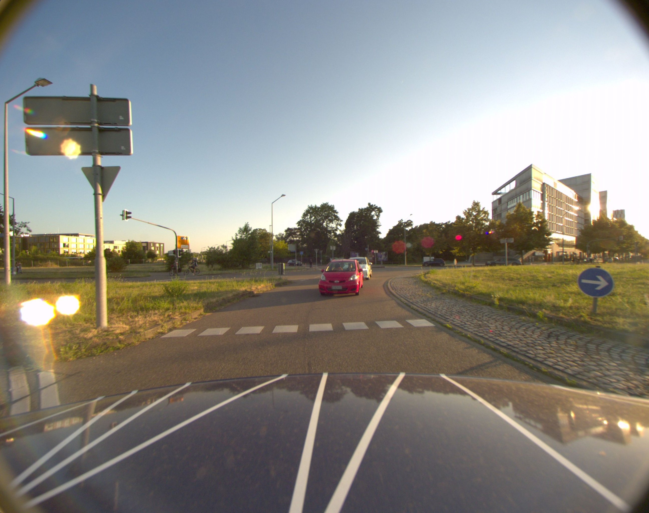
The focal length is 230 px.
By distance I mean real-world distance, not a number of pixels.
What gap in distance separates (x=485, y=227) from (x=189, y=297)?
52.6 meters

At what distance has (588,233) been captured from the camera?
5545 cm

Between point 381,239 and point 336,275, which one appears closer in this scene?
point 336,275

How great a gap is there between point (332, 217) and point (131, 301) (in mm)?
73153

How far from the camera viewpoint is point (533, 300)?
6.35 metres

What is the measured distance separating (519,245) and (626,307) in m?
52.0

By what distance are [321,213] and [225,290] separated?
6306 centimetres

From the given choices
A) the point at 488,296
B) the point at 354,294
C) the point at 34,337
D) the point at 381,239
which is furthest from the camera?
the point at 381,239

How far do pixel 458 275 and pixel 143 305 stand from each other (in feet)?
54.8

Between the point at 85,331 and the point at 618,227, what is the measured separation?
9469 centimetres

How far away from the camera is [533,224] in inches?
1711

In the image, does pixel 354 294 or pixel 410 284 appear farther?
pixel 410 284

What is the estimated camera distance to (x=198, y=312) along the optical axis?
6498 mm

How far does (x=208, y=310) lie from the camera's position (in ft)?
23.1

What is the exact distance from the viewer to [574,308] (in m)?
5.04

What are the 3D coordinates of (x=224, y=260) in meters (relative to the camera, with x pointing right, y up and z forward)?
(-15.42, -0.27, 34.63)

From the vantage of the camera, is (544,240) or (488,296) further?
(544,240)

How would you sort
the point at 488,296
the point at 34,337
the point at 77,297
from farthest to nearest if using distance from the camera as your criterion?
the point at 77,297 → the point at 488,296 → the point at 34,337

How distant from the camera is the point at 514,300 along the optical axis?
6418mm

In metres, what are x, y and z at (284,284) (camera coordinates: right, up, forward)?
(-2.51, -1.54, 13.79)

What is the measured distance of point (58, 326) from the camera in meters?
5.06

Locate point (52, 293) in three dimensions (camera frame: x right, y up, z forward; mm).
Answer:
(-12421, -1549, 10352)

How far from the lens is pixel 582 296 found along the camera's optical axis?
15.7ft
